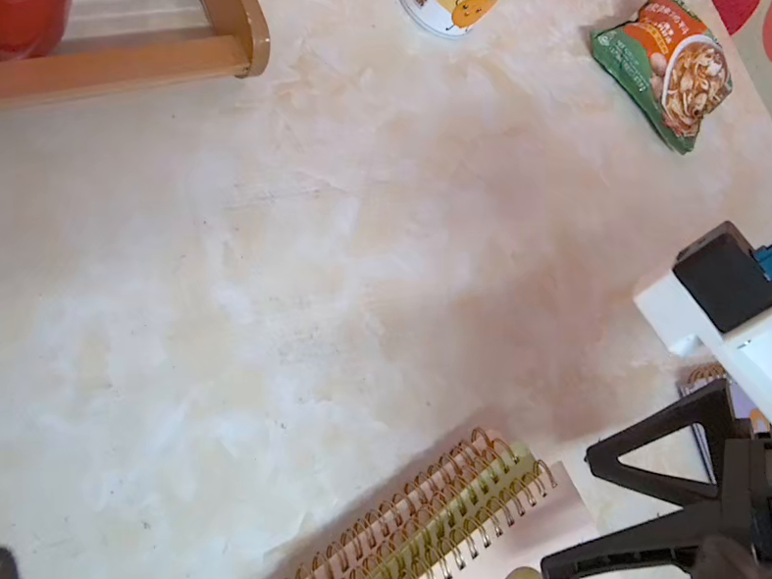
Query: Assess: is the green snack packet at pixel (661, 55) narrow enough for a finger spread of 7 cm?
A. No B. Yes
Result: A. No
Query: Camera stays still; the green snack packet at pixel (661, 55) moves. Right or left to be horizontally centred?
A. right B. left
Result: B. left
